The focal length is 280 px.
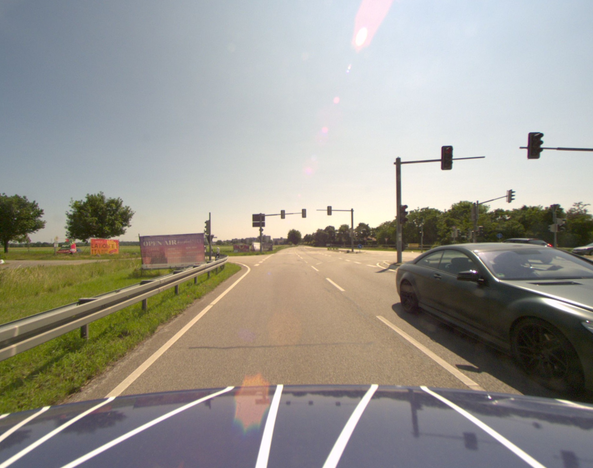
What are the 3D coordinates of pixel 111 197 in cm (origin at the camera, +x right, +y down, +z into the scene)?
(-3471, -674, 5044)

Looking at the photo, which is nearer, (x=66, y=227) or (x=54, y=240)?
(x=54, y=240)

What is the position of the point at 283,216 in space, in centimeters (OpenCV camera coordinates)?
(-231, -271, 4521)

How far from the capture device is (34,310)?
7444 mm

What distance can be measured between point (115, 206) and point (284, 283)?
5194 centimetres

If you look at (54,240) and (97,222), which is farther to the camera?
(97,222)

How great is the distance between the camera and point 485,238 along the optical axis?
8018 centimetres

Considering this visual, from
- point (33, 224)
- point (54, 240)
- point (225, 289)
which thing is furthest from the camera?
point (33, 224)

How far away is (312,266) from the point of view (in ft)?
58.6

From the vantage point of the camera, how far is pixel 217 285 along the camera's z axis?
1033 centimetres

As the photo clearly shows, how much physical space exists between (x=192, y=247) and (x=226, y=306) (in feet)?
26.6

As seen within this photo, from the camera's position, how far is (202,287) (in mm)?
9959

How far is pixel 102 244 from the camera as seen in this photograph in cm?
4153

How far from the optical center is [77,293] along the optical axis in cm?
998

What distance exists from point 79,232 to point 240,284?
48512 millimetres

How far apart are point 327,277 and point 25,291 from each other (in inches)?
444

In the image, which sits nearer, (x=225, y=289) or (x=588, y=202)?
(x=225, y=289)

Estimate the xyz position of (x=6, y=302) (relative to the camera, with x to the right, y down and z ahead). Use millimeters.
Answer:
(-8967, 2123, 8021)

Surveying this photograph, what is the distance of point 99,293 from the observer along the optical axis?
9803mm

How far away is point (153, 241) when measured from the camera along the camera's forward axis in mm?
14207

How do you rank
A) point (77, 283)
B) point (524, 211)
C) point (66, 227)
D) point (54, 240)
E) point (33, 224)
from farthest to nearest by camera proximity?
point (524, 211) → point (33, 224) → point (66, 227) → point (54, 240) → point (77, 283)

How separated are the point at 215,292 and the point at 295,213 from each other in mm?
34333

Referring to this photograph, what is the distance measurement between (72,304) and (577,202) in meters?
102
